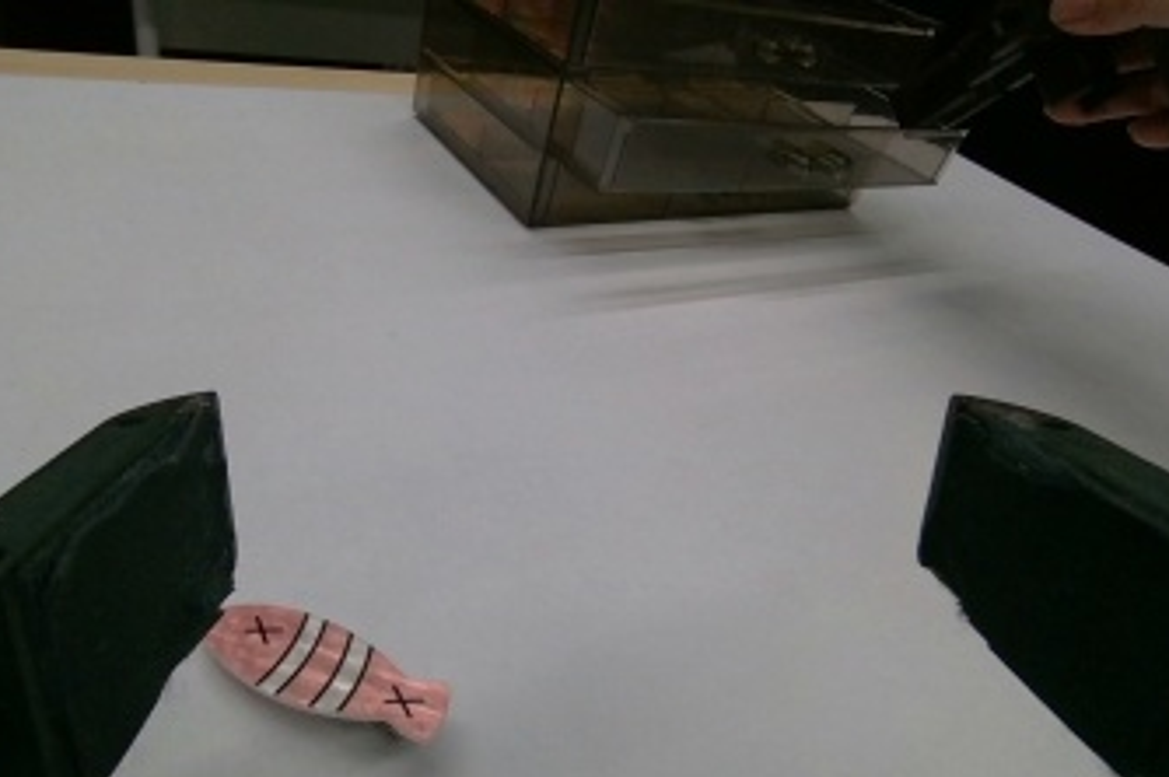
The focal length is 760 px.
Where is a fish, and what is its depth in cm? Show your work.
Position in the image: (330, 663)
Edges: (312, 713), (346, 628)
Apparent size = √((346 - 312)² + (713 - 628)²) = 92 px
True size ≈ 1.9 cm
Distance from the camera = focal length · true size / apparent size = 760 · 1.9 / 92 = 15.7 cm
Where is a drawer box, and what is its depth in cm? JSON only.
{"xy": [663, 106], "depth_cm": 33.8}
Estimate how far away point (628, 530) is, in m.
0.22
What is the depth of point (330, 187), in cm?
33.4
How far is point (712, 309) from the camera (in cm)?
32.7
